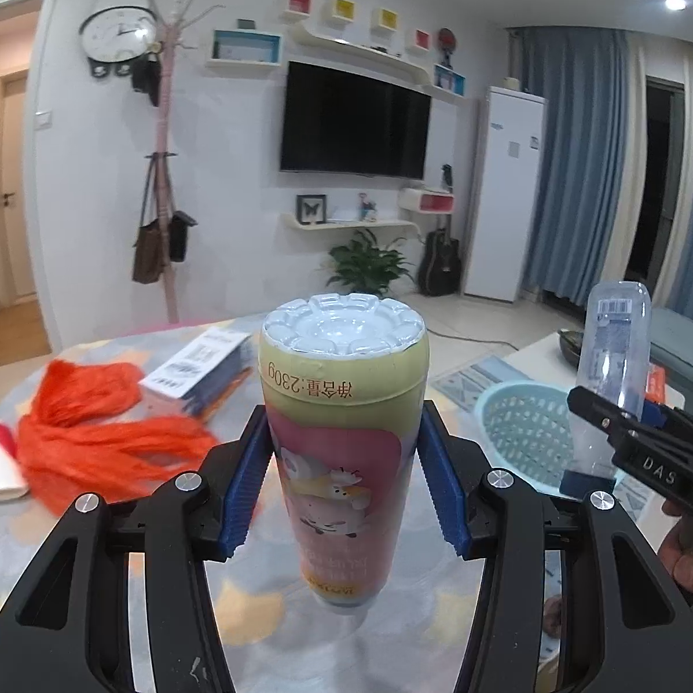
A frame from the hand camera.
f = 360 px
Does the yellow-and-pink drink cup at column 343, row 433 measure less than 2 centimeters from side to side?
No.

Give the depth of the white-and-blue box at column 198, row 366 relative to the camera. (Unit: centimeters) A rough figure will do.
32 centimeters.

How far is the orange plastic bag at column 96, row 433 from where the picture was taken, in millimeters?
219 millimeters.

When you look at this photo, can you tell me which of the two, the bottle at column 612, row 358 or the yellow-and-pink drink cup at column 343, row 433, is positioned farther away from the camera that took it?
The bottle.

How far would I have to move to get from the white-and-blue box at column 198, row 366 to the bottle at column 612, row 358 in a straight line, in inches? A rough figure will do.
14 inches.

